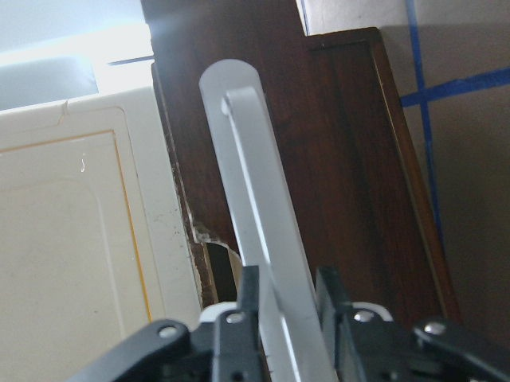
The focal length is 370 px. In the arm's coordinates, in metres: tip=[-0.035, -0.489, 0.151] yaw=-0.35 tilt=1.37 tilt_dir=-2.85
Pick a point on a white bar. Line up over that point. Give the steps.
White bar: pixel (268, 236)
Going straight down, the gripper lands at: (288, 280)
Error right in the image ≈ -0.009 m
Error up in the image ≈ 0.022 m
Image right, in the arm's axes = (cos(yaw), sin(yaw)) = (cos(-0.35), sin(-0.35)) = (0.939, -0.343)
Image up, in the arm's axes = (-sin(yaw), cos(yaw)) = (0.343, 0.939)
Move = error right × image right + error up × image up = -0.009 × (0.939, -0.343) + 0.022 × (0.343, 0.939) = (-0.001, 0.024) m
Target = tip + move = (-0.035, -0.489) + (-0.001, 0.024) = (-0.036, -0.465) m
Length of the move = √((-0.001)² + 0.024²) = 0.024 m
Lined up before moving (within 0.02 m)? 0.024 ≥ 0.02, so no
